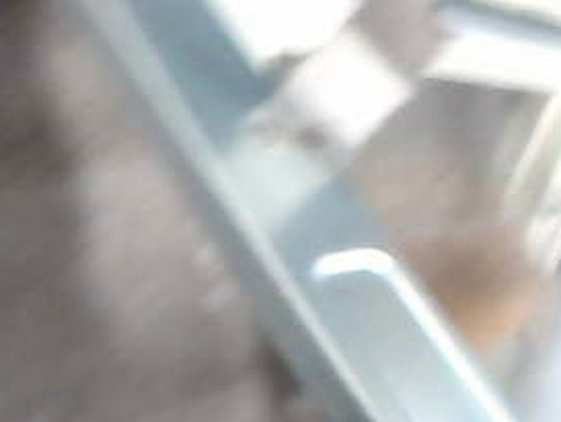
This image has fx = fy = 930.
**Question:** In this picture, how far from the camera is the spot at (274, 283)? Report lengths in millimetres. Just the number.
**Answer:** 128

**Question:** Is the spot at (85, 367) or the spot at (208, 87) the nearer one?
**Answer:** spot at (208, 87)

**Question:** Determine the distance from the spot at (301, 303) to the spot at (420, 46). Report lengths in millimetres. Just the number.
**Answer:** 62

**Question:** How far away from the viewer does the spot at (93, 194) sit? Report lengths in millimetres. Just the number.
**Answer:** 211

